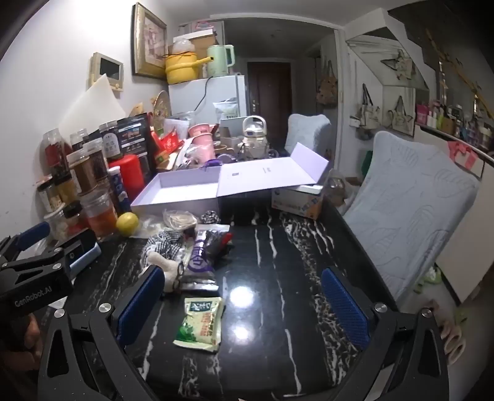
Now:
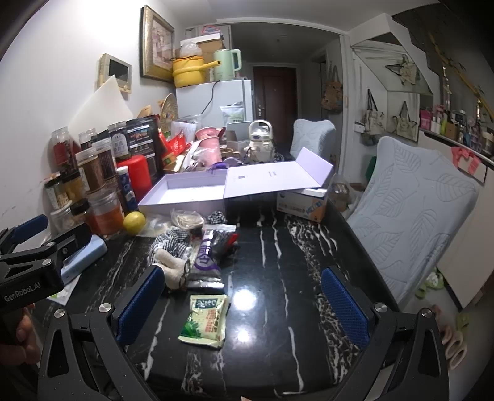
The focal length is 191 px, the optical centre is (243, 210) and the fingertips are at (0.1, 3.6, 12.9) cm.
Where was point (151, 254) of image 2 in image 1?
[144, 257]
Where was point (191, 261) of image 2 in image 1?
[185, 263]
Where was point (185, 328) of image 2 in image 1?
[180, 332]
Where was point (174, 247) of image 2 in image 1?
[166, 249]
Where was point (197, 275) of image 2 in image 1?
[190, 278]
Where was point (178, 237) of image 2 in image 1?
[171, 238]
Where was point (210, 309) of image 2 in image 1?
[205, 312]
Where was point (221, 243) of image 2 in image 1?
[215, 244]
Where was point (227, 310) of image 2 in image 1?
[222, 313]
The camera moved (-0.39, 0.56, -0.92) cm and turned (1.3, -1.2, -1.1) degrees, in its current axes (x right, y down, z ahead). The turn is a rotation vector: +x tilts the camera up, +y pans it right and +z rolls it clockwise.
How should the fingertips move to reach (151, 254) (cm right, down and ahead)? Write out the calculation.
In image 1: (144, 257)
Lens distortion: too large to triangulate
Depth: about 27.5 cm
Right of the camera: about -14.7 cm
Down from the camera: about 7.2 cm
Offset = (right, down, depth) - fingertips = (-14.7, 7.2, 27.5) - (0.1, 3.6, 12.9) = (-14.8, 3.6, 14.6) cm
Would the fingertips close on that exact spot? no
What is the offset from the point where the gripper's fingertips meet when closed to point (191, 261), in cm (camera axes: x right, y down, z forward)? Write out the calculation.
In image 1: (185, 263)
Lens distortion: small
Without the rotation = (185, 263) rotated by (-1.3, 1.2, 1.1) degrees = (188, 266)
Parallax in y = 266 - 261 = 5 px, too small to triangulate
Depth: about 31.4 cm
Right of the camera: about -8.9 cm
Down from the camera: about 8.9 cm
Offset = (right, down, depth) - fingertips = (-8.9, 8.9, 31.4) - (0.1, 3.6, 12.9) = (-9.0, 5.3, 18.5) cm
Would the fingertips close on that exact spot? no
